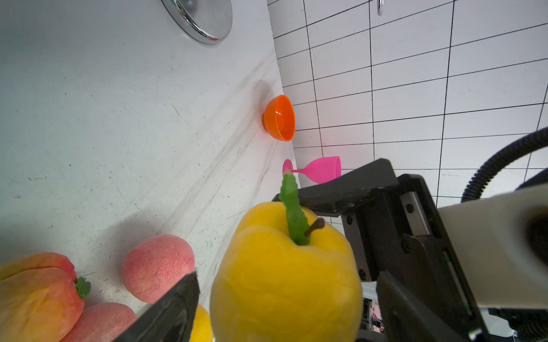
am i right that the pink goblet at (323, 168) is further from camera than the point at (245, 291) Yep
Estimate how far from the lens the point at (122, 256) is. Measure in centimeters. Estimated at 23.6 cm.
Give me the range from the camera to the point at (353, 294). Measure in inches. The depth is 3.1 in.
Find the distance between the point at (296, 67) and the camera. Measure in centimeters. Close to 59.8 cm.
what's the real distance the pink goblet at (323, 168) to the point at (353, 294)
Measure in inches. Best guess: 18.6 in.
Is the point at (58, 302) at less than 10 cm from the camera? Nope
